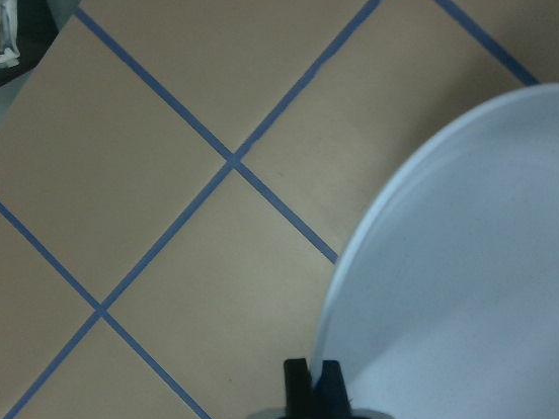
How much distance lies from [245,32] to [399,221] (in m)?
0.341

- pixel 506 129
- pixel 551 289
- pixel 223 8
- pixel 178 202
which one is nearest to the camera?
pixel 506 129

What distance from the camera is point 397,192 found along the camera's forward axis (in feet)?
0.550

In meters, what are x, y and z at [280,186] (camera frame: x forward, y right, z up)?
(0.473, 0.000, 0.023)

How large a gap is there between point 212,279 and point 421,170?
1.188 feet

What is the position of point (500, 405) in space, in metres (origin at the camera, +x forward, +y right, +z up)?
(0.221, 0.105, -0.093)

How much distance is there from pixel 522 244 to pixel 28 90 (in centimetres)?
51.6

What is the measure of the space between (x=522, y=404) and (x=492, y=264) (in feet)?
0.253

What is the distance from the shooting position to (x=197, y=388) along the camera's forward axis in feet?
1.713

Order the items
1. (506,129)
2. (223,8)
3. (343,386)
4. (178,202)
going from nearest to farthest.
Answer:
(343,386)
(506,129)
(223,8)
(178,202)

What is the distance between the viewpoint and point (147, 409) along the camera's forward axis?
539 mm

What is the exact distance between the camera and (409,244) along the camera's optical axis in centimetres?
18.6

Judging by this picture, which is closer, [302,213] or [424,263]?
[424,263]

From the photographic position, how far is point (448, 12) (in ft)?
1.380

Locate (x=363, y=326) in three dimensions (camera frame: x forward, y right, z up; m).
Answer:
(0.186, 0.033, -0.047)

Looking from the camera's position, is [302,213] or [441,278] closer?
[441,278]

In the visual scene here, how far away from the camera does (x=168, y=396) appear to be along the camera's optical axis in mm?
531

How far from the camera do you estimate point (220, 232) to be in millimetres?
493

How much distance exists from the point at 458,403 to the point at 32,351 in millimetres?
521

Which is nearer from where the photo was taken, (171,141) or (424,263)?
(424,263)

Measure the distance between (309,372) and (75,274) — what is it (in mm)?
461

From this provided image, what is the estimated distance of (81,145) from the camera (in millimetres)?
514

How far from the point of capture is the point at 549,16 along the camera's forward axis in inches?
15.89
